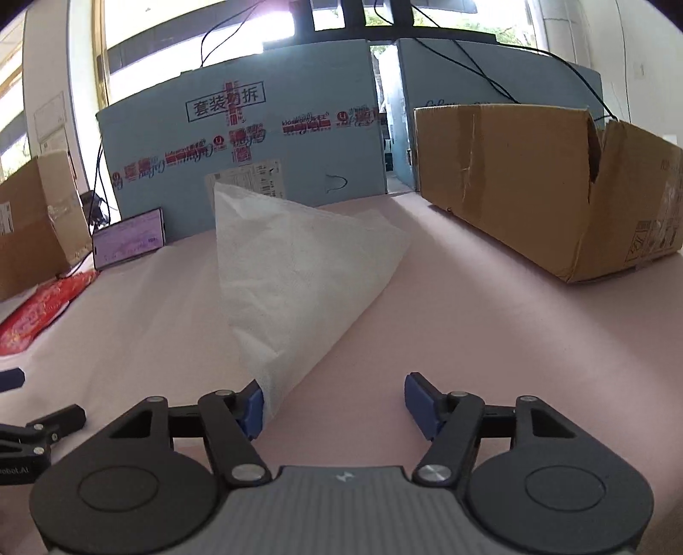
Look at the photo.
**distance camera pixel (588, 270)
(in centimeters) Leave out the unit.**
20.5

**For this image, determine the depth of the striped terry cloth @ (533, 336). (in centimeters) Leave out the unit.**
not in frame

**Estimate how far from the lens pixel (479, 258) is. (in centimeters) Leave out the unit.**
30.3

**Find an open brown box and give the pixel.**
(547, 188)

